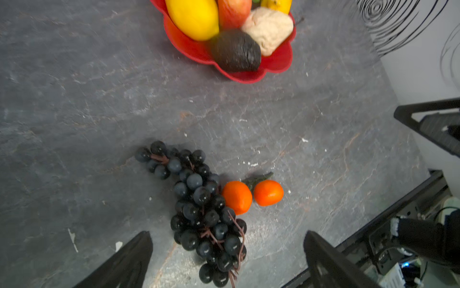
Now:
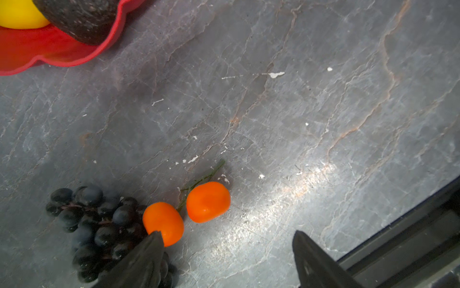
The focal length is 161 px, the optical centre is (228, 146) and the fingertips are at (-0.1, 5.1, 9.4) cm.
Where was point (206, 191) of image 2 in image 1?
[269, 187]
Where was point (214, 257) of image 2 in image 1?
[250, 239]
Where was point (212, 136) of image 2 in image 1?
[268, 156]
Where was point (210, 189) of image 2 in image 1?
[272, 186]
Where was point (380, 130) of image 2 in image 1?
[341, 189]
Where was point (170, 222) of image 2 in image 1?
[249, 196]
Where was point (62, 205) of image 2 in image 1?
[153, 155]
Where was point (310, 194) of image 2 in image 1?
[310, 212]
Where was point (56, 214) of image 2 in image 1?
[144, 160]
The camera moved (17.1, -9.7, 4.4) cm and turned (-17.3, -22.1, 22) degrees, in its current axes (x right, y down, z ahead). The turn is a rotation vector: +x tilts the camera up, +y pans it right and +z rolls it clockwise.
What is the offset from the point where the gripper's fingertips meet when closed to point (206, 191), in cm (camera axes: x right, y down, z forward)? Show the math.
In image 1: (269, 187)
Lens distortion: small
Corrected for the turn = (269, 187) rotated by (17.3, 22.1, -22) degrees = (350, 106)
Shift in x = 350 - 206 = 144 px
Pixels from centre = 350 - 228 = 122 px
Depth = (focal length · move right - pixels from centre · move ahead) / shift = (161 · 17.1 - 122 · 4.4) / 144 = (2753.1 - 536.8) / 144 = 2216.3 / 144 = 15.4 cm
Right of the camera ≈ -2.1 cm
Down from the camera ≈ 4.0 cm
Offset = (right, down, depth) - fingertips = (-2.1, 4.0, 15.4) - (-0.1, 5.1, 9.4) = (-2.0, -1.1, 6.0) cm
Would closing now pinch that exact spot? no
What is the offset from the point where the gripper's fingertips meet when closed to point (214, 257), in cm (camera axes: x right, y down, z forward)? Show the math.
In image 1: (250, 239)
Lens distortion: small
Corrected for the turn = (250, 239) rotated by (17.3, 22.1, -22) degrees = (340, 166)
Shift in x = 340 - 214 = 126 px
Pixels from centre = 340 - 228 = 112 px
Depth = (focal length · move right - pixels from centre · move ahead) / shift = (161 · 17.1 - 112 · 4.4) / 126 = (2753.1 - 492.8) / 126 = 2260.3 / 126 = 17.9 cm
Right of the camera ≈ -1.6 cm
Down from the camera ≈ 11.5 cm
Offset = (right, down, depth) - fingertips = (-1.6, 11.5, 17.9) - (-0.1, 5.1, 9.4) = (-1.5, 6.4, 8.5) cm
Would closing now pinch that exact spot? no
